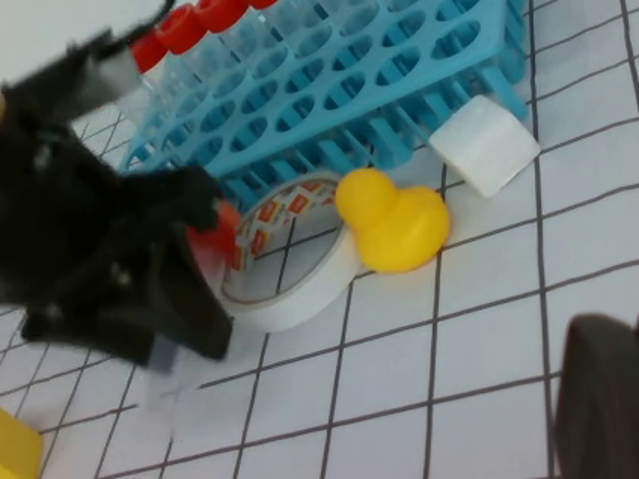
**Question:** Before I pick it up, is the yellow duck wider than 3 inches?
**Answer:** No.

**Question:** quick check: the yellow duck or the tape roll closer to cam?
**Answer:** The yellow duck.

